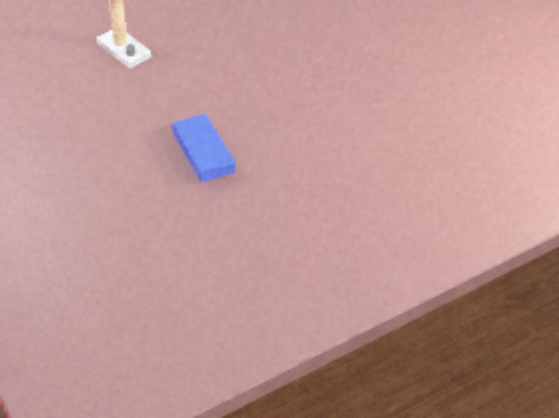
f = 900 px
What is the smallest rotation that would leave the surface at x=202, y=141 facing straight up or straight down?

Roughly 0°.

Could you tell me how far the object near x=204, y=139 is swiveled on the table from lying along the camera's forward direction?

Roughly 28°.

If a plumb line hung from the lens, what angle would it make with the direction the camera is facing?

Roughly 43°.

